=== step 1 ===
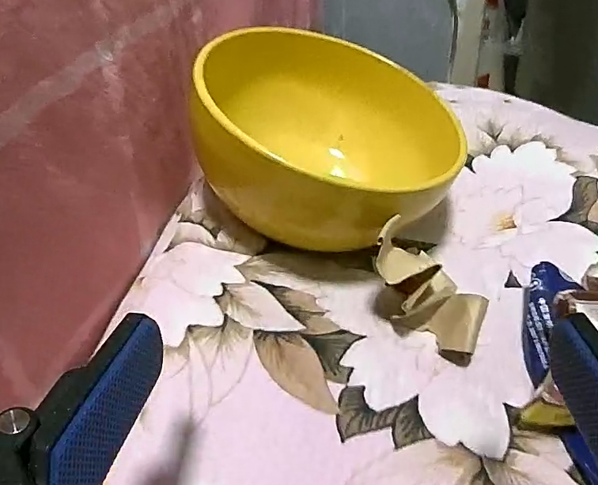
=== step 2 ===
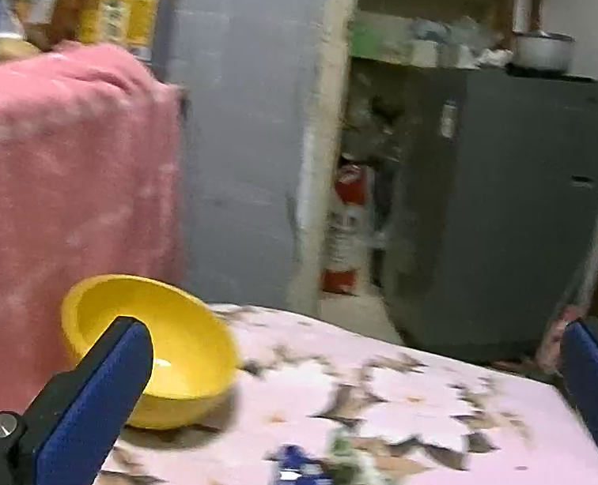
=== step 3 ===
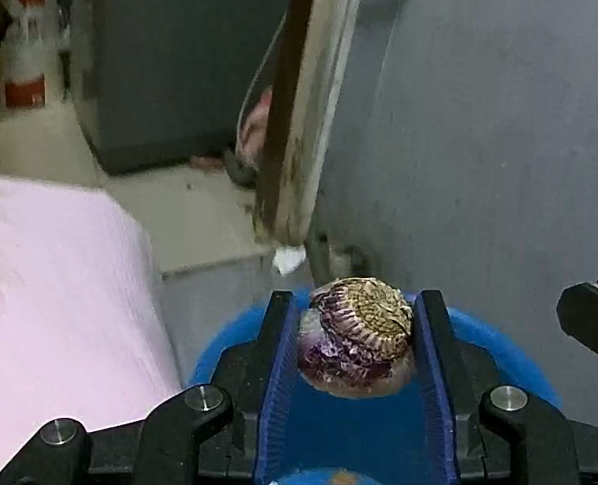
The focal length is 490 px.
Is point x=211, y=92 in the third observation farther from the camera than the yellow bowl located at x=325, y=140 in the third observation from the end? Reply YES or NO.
YES

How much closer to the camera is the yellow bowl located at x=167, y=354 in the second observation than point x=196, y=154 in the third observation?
85.4 centimetres

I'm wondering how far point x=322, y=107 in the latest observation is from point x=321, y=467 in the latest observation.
63.2 centimetres

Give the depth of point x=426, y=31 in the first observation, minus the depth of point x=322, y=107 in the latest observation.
-27.1 centimetres

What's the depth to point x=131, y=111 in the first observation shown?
20.2 centimetres

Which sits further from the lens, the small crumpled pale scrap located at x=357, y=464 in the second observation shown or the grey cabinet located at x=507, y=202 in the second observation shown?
The grey cabinet

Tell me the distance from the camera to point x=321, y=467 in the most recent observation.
53.6 centimetres

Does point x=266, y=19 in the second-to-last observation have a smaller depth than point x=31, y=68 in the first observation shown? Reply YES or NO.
NO

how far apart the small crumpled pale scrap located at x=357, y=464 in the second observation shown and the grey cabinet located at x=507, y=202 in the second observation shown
102.2 centimetres

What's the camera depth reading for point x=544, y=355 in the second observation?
125.6 centimetres

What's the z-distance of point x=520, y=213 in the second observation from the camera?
118.4 centimetres

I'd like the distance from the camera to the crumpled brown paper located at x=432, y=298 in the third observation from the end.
19.3 centimetres

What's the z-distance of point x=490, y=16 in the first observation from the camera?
134.6 centimetres

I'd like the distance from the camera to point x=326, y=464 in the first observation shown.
15.2 centimetres

